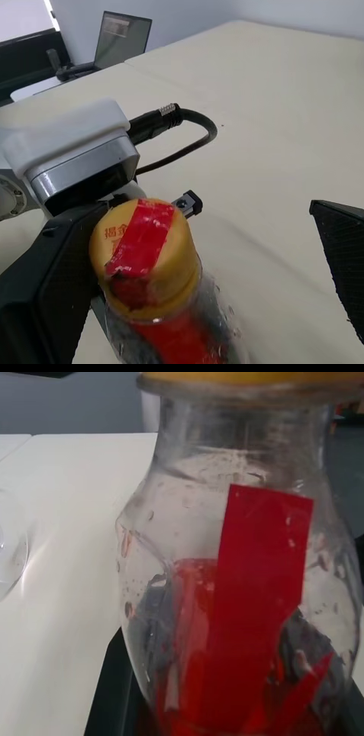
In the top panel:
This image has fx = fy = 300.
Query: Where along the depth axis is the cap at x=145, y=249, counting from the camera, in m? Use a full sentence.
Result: The depth of the cap at x=145, y=249 is 0.081m.
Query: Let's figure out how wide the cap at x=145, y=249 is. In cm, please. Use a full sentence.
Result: Edge to edge, the cap at x=145, y=249 spans 2.8cm.
